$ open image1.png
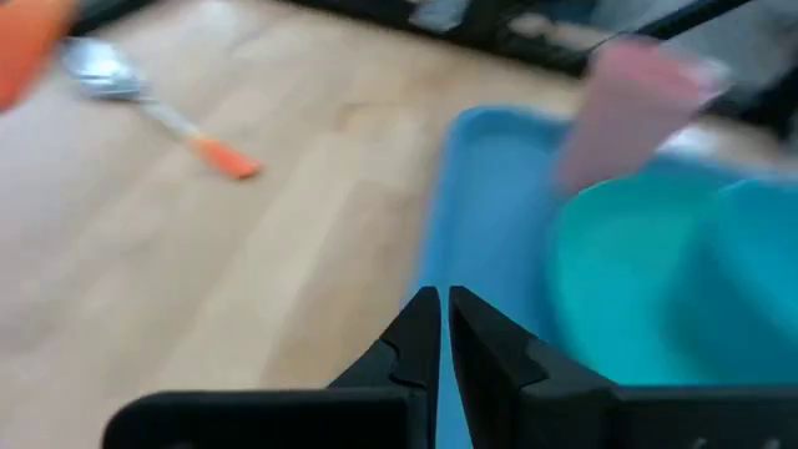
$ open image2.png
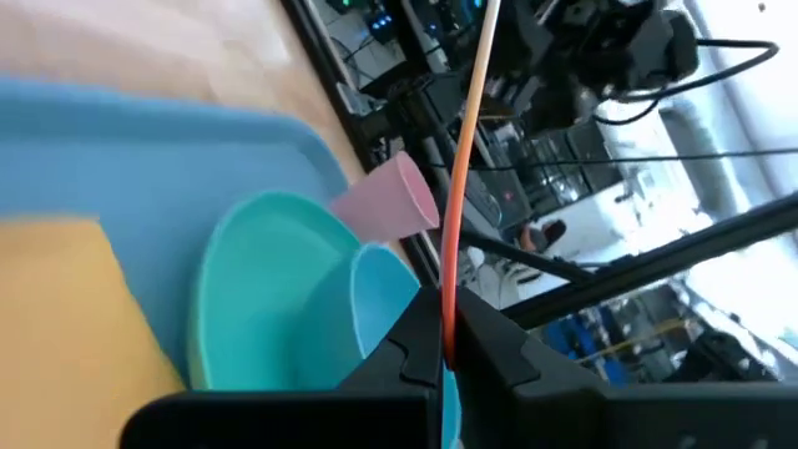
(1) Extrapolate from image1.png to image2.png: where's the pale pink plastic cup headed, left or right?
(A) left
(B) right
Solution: (A)
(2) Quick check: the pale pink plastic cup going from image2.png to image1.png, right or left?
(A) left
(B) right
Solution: (B)
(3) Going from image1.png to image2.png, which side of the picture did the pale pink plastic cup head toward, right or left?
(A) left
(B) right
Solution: (A)
